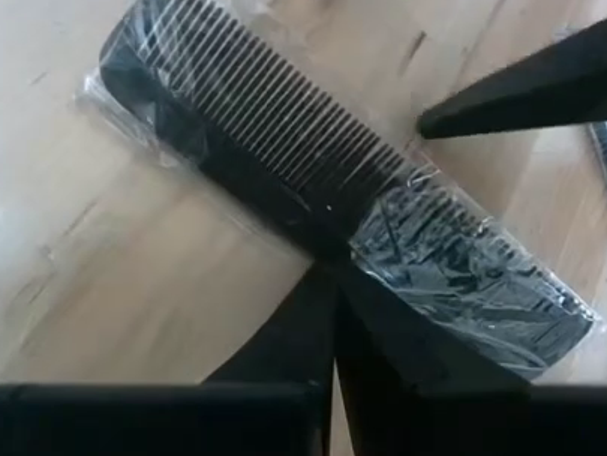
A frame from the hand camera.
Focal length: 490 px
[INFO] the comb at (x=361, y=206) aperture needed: 2.9 centimeters
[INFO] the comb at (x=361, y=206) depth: 10.4 centimeters
